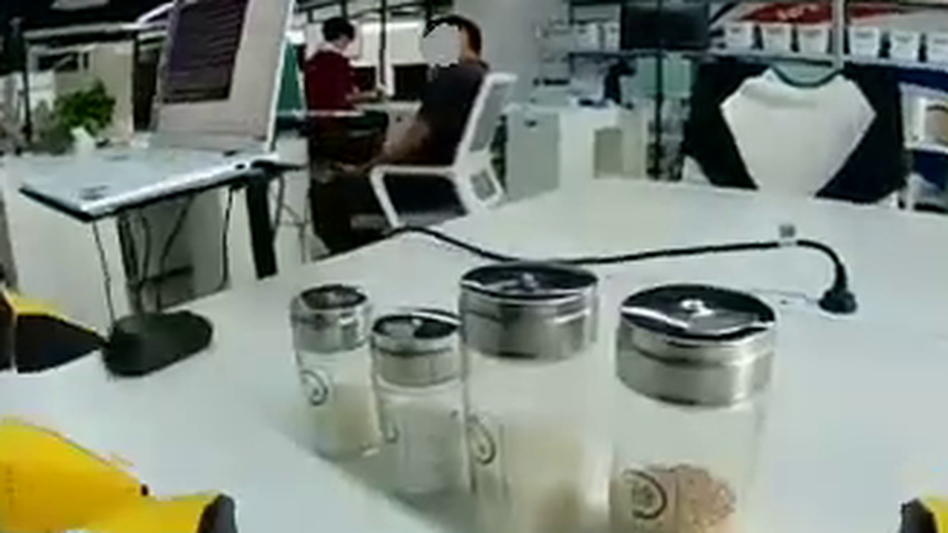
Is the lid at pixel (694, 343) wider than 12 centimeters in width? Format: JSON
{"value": false}
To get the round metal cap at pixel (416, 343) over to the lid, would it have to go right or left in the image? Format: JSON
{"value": "right"}
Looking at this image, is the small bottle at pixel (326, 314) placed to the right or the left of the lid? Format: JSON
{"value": "left"}
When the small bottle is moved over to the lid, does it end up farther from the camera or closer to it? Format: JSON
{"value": "closer"}
